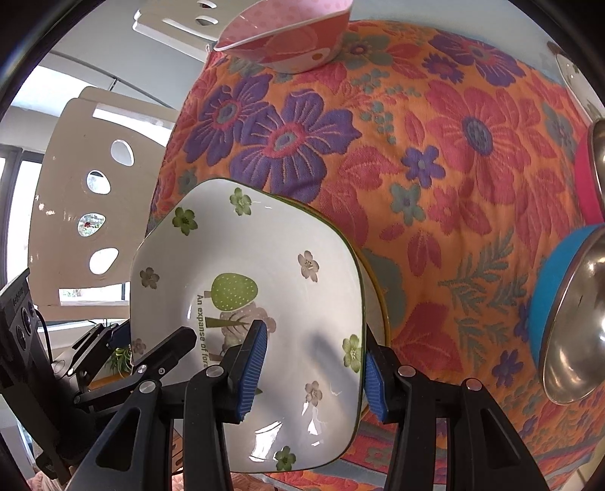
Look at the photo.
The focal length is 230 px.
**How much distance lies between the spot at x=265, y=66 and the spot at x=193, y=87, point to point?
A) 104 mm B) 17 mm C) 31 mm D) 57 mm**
A) 104 mm

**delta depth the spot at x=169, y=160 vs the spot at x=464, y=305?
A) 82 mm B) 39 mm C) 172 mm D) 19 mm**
A) 82 mm

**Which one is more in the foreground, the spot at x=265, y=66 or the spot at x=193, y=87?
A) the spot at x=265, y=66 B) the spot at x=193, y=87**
A) the spot at x=265, y=66

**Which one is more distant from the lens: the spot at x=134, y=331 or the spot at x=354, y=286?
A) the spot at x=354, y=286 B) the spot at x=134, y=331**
B) the spot at x=134, y=331

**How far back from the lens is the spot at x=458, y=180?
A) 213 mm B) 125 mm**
B) 125 mm

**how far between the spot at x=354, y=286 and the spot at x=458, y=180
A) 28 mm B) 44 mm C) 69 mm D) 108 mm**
D) 108 mm

